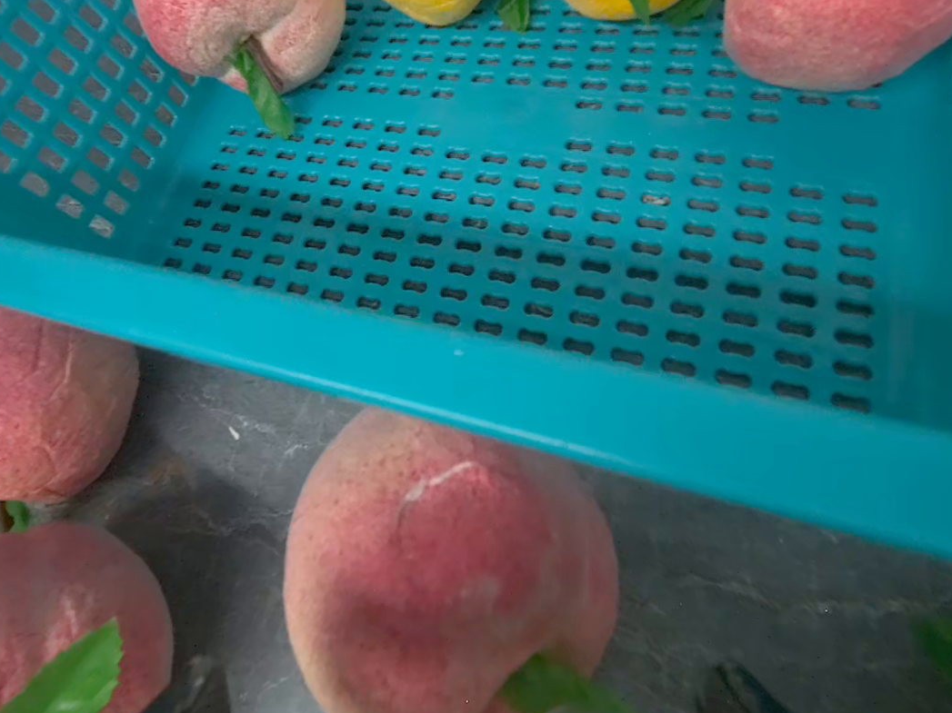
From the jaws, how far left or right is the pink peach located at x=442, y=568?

0.5 cm to the left, roughly.

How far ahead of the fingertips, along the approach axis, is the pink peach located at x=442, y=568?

Approx. 1.4 cm.

